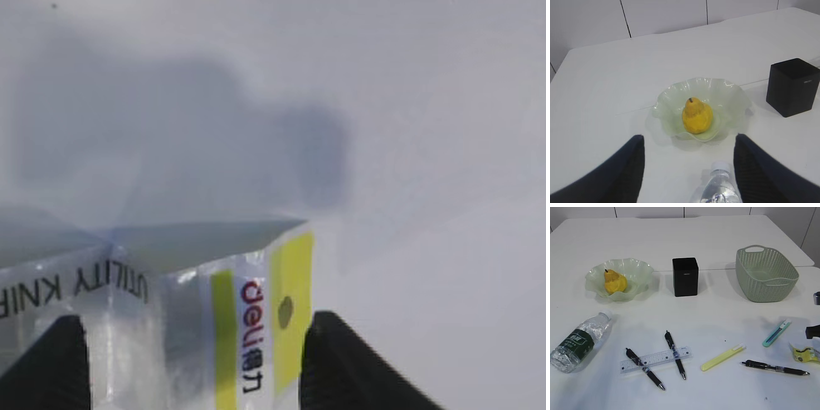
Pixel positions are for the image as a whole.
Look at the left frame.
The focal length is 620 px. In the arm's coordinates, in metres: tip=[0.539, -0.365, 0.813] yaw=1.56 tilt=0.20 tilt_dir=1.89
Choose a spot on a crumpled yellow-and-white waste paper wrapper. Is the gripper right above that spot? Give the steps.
Crumpled yellow-and-white waste paper wrapper: at (173, 327)
Where the gripper would land: (191, 329)
Error right in the picture ~ -0.004 m
Error up in the picture ~ 0.000 m
Picture right, in the arm's axes = (cos(yaw), sin(yaw)) = (cos(1.56), sin(1.56)) = (0.011, 1.000)
Picture up, in the arm's axes = (-sin(yaw), cos(yaw)) = (-1.000, 0.011)
Move = error right * picture right + error up * picture up = -0.004 * (0.011, 1.000) + 0.000 * (-1.000, 0.011) = (0.000, -0.004) m
New position = tip + move = (0.539, -0.365) + (0.000, -0.004) = (0.539, -0.369) m
Distance to move = sqrt(0.000**2 + (-0.004)**2) = 0.004 m
Lined up (within 0.02 m)? 0.004 < 0.02, so yes
